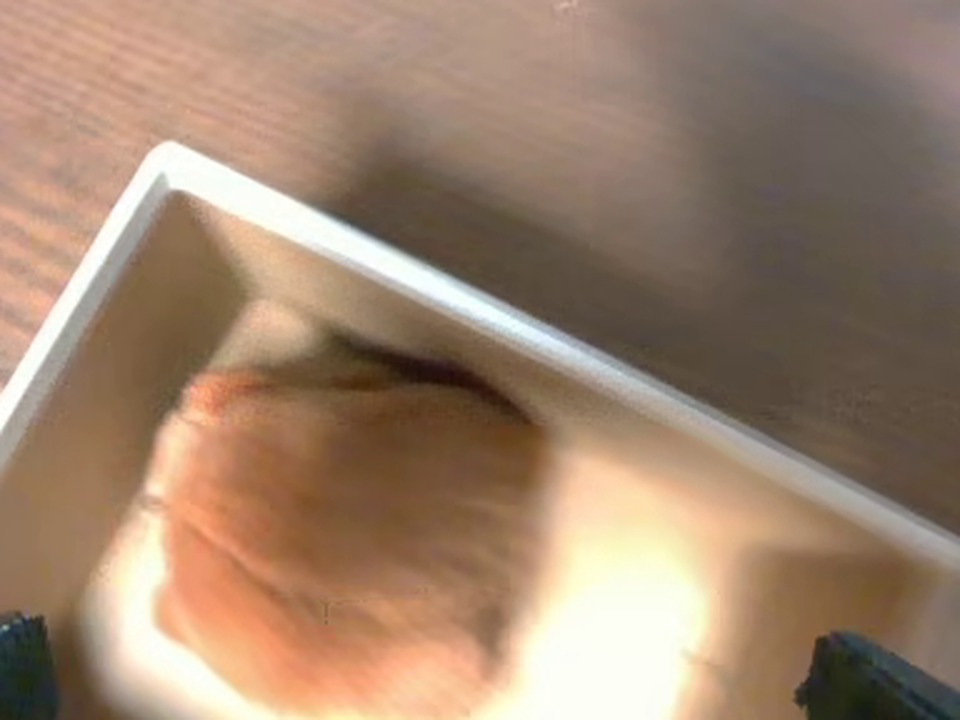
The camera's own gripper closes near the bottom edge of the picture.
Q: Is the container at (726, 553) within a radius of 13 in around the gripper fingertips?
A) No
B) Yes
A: B)
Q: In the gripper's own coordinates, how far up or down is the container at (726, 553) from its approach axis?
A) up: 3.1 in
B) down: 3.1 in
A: B)
